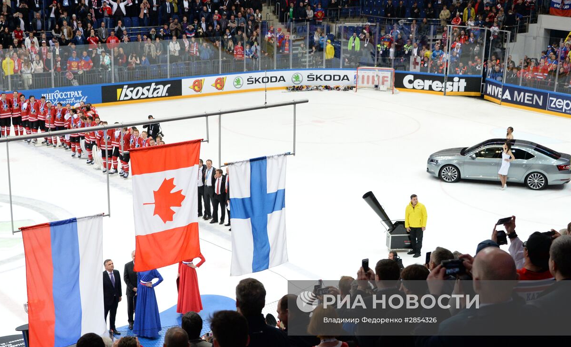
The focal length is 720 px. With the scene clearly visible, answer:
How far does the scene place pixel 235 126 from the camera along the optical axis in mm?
28239

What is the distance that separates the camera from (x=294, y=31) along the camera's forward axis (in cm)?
3701

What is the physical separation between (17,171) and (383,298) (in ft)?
59.5

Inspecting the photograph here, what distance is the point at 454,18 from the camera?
125 ft

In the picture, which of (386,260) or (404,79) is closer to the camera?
(386,260)

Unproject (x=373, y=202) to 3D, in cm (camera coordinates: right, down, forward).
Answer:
(193, 64, 1584)

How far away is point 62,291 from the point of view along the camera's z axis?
9261 mm

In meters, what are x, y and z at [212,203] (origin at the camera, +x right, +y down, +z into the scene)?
(-1.75, 0.73, 17.39)

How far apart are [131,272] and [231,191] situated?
113 inches

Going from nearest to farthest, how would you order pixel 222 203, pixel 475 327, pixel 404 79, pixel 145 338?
pixel 475 327 < pixel 145 338 < pixel 222 203 < pixel 404 79

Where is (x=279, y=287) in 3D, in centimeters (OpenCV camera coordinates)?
(-11, 221, 1390)

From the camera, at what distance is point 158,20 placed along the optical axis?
1394 inches

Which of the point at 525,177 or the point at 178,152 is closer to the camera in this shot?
the point at 178,152

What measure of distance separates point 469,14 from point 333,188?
21894mm

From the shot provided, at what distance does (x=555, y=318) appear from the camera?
13.4 feet

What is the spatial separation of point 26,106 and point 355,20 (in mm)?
22164

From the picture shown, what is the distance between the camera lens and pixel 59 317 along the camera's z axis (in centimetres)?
926

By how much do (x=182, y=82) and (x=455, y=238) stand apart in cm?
2035

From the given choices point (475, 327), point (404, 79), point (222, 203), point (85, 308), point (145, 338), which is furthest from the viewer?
point (404, 79)

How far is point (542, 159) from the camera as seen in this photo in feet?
65.8

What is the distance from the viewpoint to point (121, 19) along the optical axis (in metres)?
33.6

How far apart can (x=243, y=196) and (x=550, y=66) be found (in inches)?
948

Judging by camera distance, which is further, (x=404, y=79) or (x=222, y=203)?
(x=404, y=79)
